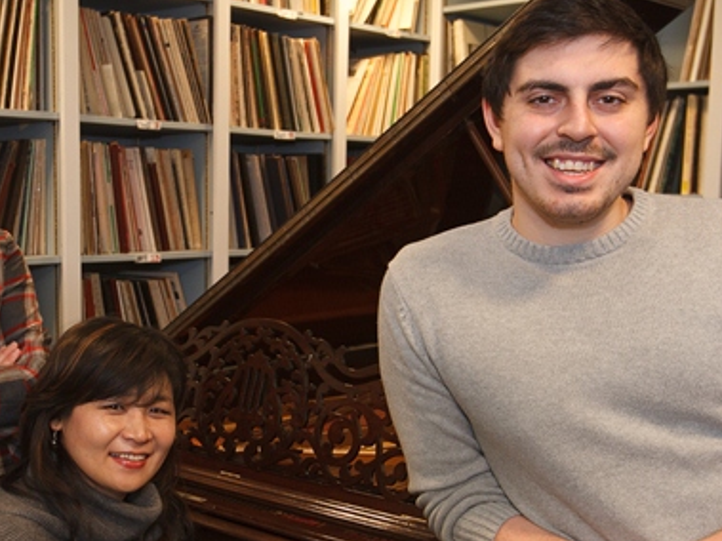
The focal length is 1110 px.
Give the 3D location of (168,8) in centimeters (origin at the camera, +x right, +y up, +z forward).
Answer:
(-59, 81, 341)

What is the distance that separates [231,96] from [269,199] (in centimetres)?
37

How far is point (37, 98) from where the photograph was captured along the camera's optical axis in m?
2.92

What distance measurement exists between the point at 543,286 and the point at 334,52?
2705 millimetres

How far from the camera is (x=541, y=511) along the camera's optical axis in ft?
4.16

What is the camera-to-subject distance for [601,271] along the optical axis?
1.26m

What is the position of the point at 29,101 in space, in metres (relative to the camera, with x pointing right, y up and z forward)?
(-0.87, 0.45, 2.87)

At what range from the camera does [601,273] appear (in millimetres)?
1256

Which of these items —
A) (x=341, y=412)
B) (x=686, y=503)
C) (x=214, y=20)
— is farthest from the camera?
(x=214, y=20)

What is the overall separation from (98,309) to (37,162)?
0.47 meters

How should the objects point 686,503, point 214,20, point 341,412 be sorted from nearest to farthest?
point 686,503, point 341,412, point 214,20

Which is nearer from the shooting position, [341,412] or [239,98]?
[341,412]

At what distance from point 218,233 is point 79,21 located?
78 centimetres

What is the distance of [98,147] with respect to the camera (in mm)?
3081

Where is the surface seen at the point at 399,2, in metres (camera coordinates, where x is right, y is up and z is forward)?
(0.14, 1.00, 4.22)

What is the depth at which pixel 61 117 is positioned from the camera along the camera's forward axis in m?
2.89

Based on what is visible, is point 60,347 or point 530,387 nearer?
point 530,387

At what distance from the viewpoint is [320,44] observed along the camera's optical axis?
388cm

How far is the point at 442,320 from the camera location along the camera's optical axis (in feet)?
4.25

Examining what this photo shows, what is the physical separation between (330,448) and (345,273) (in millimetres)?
605

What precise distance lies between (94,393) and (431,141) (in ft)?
2.25

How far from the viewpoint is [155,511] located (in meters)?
1.50

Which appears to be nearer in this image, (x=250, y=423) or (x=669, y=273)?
(x=669, y=273)
